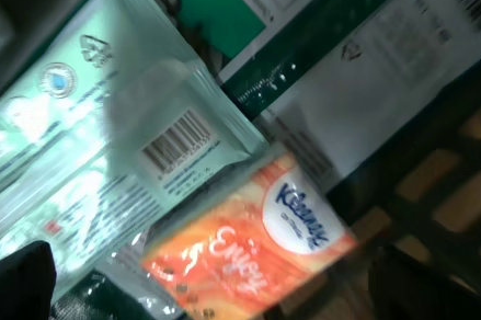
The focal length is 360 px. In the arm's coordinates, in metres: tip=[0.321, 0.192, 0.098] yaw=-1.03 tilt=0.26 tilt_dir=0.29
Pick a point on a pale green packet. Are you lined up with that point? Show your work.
Pale green packet: pixel (116, 113)
Where the gripper would land: (201, 202)
Gap right in the image ≈ -0.031 m
Gap up in the image ≈ 0.035 m
Image right, in the arm's axes = (cos(yaw), sin(yaw)) = (cos(-1.03), sin(-1.03)) = (0.515, -0.857)
Image up, in the arm's axes = (-sin(yaw), cos(yaw)) = (0.857, 0.515)
Move = gap right * image right + gap up * image up = -0.031 * (0.515, -0.857) + 0.035 * (0.857, 0.515) = (0.014, 0.045) m
Goal = tip + move = (0.321, 0.192) + (0.014, 0.045) = (0.335, 0.237) m
Length of the move = sqrt(0.014^2 + 0.045^2) = 0.047 m
Lined up (within 0.02 m)? 0.047 >= 0.02, so no
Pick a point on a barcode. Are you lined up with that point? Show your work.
Barcode: pixel (184, 137)
Where the gripper would land: (201, 202)
Gap right in the image ≈ -0.006 m
Gap up in the image ≈ 0.026 m
Image right, in the arm's axes = (cos(yaw), sin(yaw)) = (cos(-1.03), sin(-1.03)) = (0.515, -0.857)
Image up, in the arm's axes = (-sin(yaw), cos(yaw)) = (0.857, 0.515)
Move = gap right * image right + gap up * image up = -0.006 * (0.515, -0.857) + 0.026 * (0.857, 0.515) = (0.019, 0.019) m
Goal = tip + move = (0.321, 0.192) + (0.019, 0.019) = (0.340, 0.211) m
Length of the move = sqrt(0.019^2 + 0.019^2) = 0.027 m
Lined up (within 0.02 m)? 0.027 >= 0.02, so no
